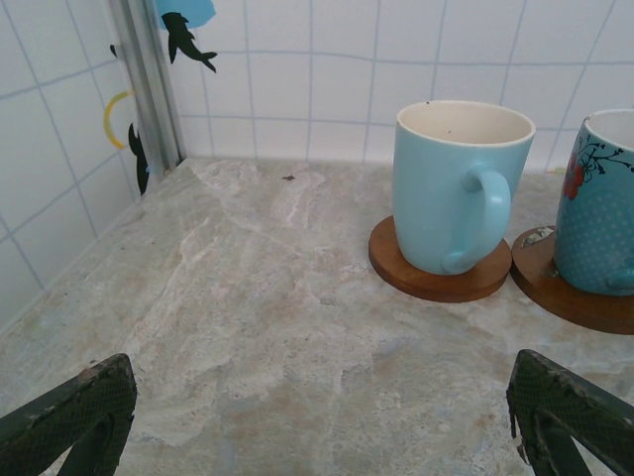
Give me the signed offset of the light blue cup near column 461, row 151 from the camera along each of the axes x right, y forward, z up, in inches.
3.1, 8.3, 1.9
